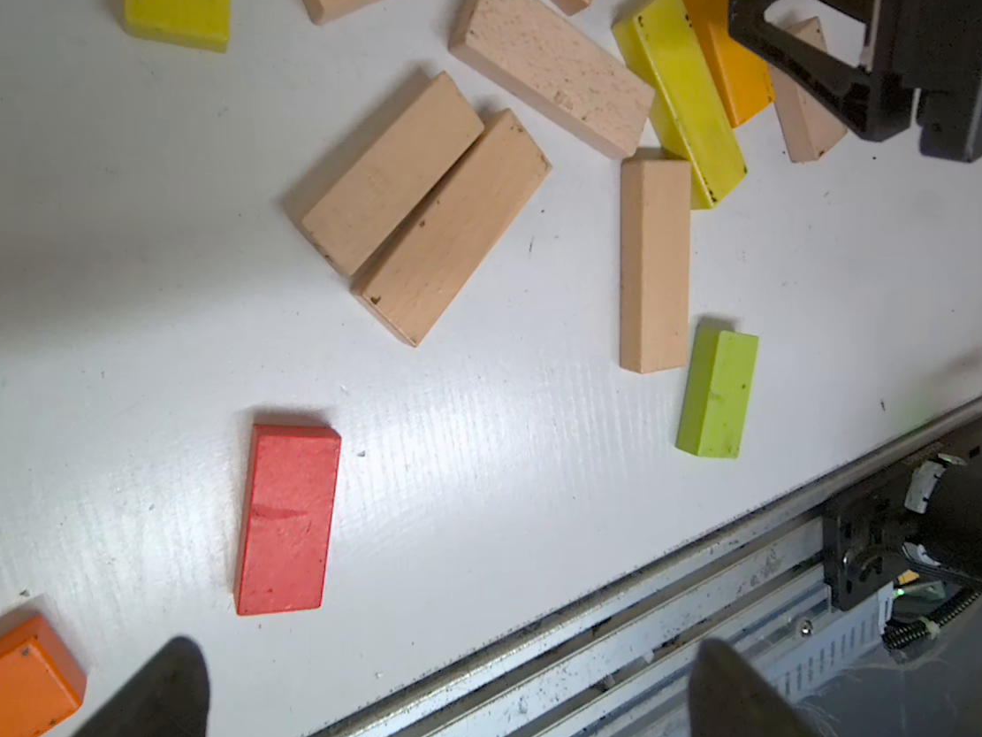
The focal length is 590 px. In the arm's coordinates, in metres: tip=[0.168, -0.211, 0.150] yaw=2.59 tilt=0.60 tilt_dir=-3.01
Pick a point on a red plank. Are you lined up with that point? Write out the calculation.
Red plank: at (296, 456)
Where the gripper would land if lowered straight down: (282, 461)
Error right in the picture ≈ 0.004 m
Error up in the picture ≈ 0.000 m
Picture right, in the arm's axes = (cos(yaw), sin(yaw)) = (cos(2.59), sin(2.59)) = (-0.852, 0.524)
Picture up, in the arm's axes = (-sin(yaw), cos(yaw)) = (-0.524, -0.852)
Move = error right · picture right + error up · picture up = 0.004 · (-0.852, 0.524) + 0.000 · (-0.524, -0.852) = (-0.003, 0.002) m
Goal = tip + move = (0.168, -0.211) + (-0.003, 0.002) = (0.165, -0.209) m
Distance to move = √((-0.003)² + 0.002²) = 0.004 m
Lined up (within 0.02 m)? 0.004 < 0.02, so yes
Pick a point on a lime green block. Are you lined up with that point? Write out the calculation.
Lime green block: at (726, 353)
Where the gripper would land if lowered straight down: (282, 461)
Error right in the picture ≈ 0.212 m
Error up in the picture ≈ 0.021 m
Picture right, in the arm's axes = (cos(yaw), sin(yaw)) = (cos(2.59), sin(2.59)) = (-0.852, 0.524)
Picture up, in the arm's axes = (-sin(yaw), cos(yaw)) = (-0.524, -0.852)
Move = error right · picture right + error up · picture up = 0.212 · (-0.852, 0.524) + 0.021 · (-0.524, -0.852) = (-0.192, 0.093) m
Goal = tip + move = (0.168, -0.211) + (-0.192, 0.093) = (-0.024, -0.118) m
Distance to move = √((-0.192)² + 0.093²) = 0.213 m
Lined up (within 0.02 m)? 0.213 ≥ 0.02, so no
